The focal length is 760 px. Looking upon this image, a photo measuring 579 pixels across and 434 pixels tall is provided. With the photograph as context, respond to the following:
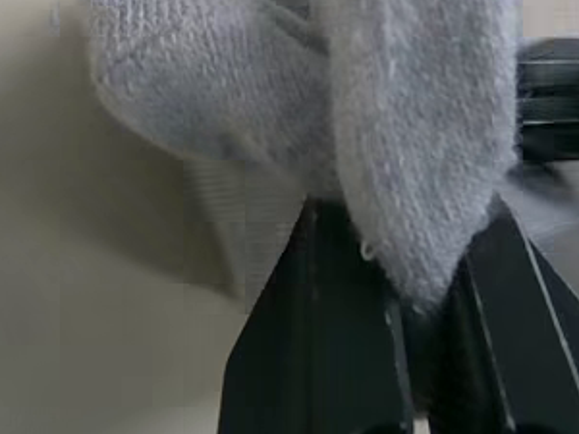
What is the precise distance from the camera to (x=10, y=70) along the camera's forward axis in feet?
0.36

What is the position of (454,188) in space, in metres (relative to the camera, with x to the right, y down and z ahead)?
(0.014, -0.003, 0.066)

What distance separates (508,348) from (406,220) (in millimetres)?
13

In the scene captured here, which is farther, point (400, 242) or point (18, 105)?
point (18, 105)

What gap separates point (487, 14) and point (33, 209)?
74 mm

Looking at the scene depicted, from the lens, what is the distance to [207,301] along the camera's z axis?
12.9 centimetres

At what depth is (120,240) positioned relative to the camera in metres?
0.12

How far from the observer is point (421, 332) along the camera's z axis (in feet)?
0.22

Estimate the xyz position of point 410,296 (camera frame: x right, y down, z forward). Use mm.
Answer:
(10, 7, 67)

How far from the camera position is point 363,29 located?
64 mm

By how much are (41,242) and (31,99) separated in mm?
21

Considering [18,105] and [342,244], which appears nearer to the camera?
[342,244]

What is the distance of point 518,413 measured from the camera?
2.36 inches

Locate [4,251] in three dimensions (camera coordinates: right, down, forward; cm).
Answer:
(-4.0, 0.5, 10.9)

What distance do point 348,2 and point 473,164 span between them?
18 mm

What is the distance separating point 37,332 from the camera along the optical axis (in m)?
0.11

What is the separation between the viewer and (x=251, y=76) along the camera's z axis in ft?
0.27

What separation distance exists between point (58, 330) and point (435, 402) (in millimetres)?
63

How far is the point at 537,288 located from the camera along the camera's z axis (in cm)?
6.6

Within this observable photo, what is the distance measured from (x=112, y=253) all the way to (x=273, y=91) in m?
0.05
